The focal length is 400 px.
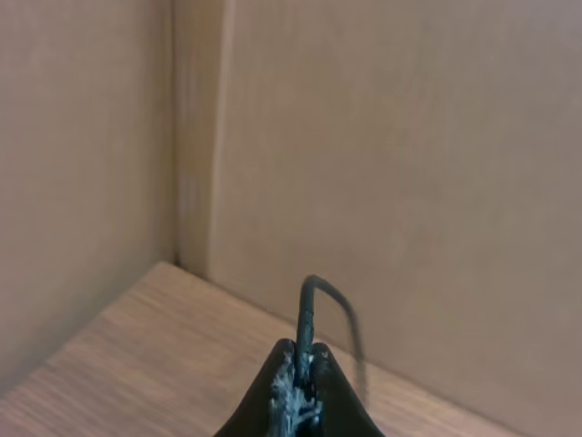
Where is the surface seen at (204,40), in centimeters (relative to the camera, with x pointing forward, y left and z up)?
(30.3, 6.5, 13.3)

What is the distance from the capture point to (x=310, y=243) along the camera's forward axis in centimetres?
34.0

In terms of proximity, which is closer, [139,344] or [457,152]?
[457,152]

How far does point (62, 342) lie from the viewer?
1.147 ft

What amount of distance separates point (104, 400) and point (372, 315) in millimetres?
223

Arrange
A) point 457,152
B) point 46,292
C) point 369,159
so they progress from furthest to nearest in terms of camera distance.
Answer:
point 46,292 → point 369,159 → point 457,152

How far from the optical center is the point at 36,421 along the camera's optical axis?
0.296 meters

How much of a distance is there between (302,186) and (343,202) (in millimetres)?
35

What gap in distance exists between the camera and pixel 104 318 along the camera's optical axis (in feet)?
1.220

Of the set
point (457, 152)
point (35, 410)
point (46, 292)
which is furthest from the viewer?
point (46, 292)

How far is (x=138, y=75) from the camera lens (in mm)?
339

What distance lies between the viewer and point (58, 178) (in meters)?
0.315

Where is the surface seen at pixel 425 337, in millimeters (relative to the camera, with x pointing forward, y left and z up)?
(330, -112, -98)

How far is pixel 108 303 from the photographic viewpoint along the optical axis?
0.387m

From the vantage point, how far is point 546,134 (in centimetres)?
22.1

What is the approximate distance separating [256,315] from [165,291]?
94 millimetres

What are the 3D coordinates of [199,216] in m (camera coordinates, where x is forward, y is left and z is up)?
(0.393, 0.088, 0.002)

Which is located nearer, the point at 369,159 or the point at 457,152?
the point at 457,152

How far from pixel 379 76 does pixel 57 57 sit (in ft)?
0.732

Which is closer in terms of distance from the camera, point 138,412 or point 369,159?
point 369,159

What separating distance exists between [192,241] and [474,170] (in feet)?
0.918

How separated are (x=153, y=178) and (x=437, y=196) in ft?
0.882

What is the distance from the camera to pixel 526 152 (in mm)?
229
